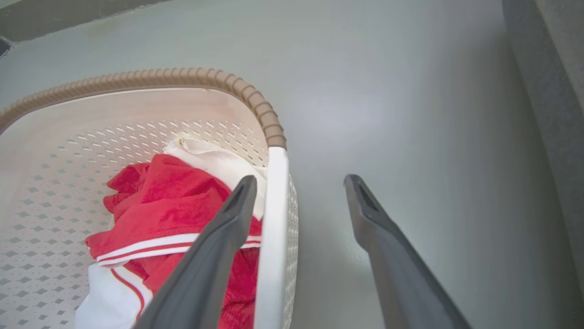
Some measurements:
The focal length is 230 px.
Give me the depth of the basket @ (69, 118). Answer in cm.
18.9 cm
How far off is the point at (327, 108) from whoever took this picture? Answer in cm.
26.4 cm
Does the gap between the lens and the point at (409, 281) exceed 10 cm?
no
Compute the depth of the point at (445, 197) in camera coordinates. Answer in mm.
204 mm
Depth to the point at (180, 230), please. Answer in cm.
18.7 cm
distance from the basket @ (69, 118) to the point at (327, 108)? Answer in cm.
25.2 cm
